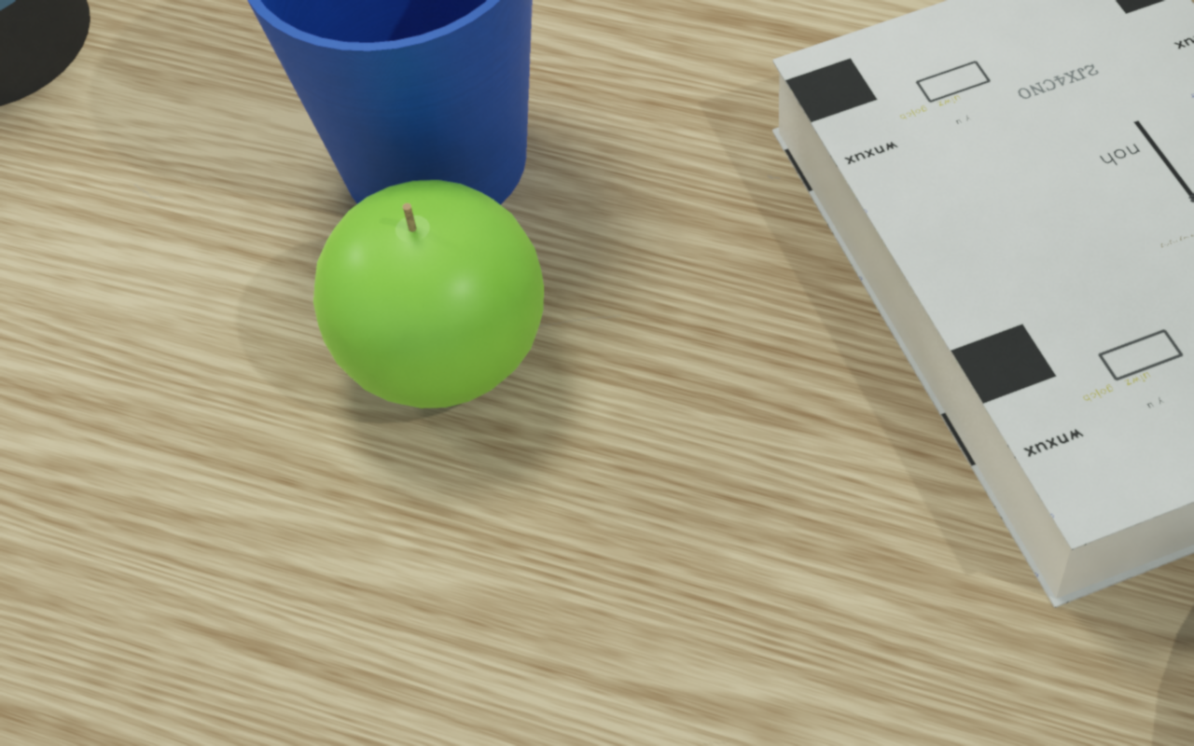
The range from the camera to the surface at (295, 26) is 0.578 metres.
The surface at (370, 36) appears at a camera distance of 0.612 metres.
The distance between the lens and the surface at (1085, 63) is 0.579 metres.
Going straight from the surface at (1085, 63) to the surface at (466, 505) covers 0.241 metres.
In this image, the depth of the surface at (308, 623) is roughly 0.528 metres.
